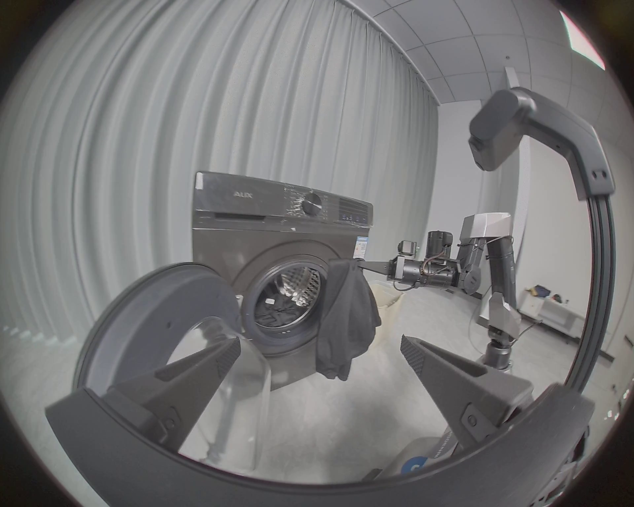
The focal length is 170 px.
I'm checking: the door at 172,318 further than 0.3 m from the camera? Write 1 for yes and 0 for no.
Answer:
0
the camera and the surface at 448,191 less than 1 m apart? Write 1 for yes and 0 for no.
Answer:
0
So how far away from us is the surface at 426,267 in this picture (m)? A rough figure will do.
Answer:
0.3 m
